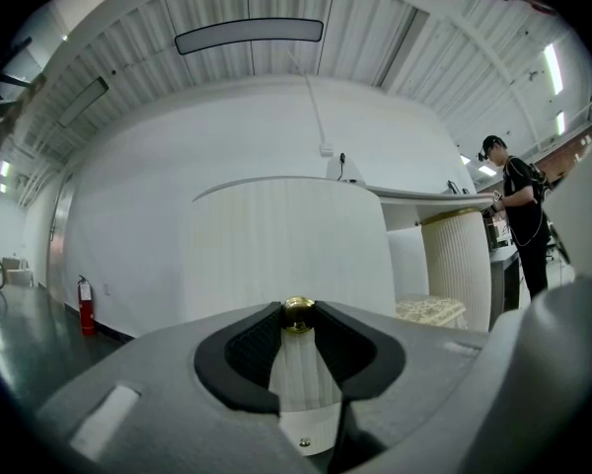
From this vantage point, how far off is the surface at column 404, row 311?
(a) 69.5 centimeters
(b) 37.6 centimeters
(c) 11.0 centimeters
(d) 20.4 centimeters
(b) 37.6 centimeters
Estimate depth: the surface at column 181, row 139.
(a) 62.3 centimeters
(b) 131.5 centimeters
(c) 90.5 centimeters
(c) 90.5 centimeters
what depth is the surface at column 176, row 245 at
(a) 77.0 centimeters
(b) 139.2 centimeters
(a) 77.0 centimeters
